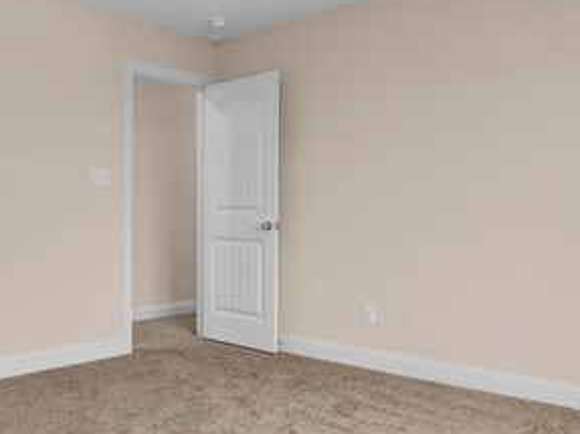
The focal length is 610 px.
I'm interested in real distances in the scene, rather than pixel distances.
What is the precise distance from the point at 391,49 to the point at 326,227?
50.3 inches

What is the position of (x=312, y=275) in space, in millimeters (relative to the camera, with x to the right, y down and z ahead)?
(133, 422, 4529)

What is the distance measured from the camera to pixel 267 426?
9.78ft

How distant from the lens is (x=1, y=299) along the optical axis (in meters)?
3.54

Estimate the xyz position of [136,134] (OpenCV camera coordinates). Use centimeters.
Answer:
(-152, -82, 578)

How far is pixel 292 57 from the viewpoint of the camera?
463cm

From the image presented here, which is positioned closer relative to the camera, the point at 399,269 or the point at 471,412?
the point at 471,412

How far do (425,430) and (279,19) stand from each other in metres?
2.99

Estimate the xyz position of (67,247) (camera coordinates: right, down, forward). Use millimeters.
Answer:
(-1516, 206, 3936)

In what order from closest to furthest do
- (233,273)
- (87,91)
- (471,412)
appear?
(471,412) < (87,91) < (233,273)

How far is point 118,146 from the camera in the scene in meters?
4.25

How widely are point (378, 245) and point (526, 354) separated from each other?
1.06 metres

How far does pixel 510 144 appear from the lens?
12.2 ft

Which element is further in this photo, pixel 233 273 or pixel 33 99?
pixel 233 273

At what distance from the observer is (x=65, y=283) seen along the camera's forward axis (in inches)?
154

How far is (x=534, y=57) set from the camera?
12.0 ft

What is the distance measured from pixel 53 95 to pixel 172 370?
6.53ft

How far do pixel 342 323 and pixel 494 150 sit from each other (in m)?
1.51

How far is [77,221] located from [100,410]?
1.43 metres

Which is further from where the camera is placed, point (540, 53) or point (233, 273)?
point (233, 273)

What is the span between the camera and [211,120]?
4.92 meters

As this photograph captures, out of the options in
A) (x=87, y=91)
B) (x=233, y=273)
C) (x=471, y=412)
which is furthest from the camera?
(x=233, y=273)

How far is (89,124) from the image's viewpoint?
4.06 m
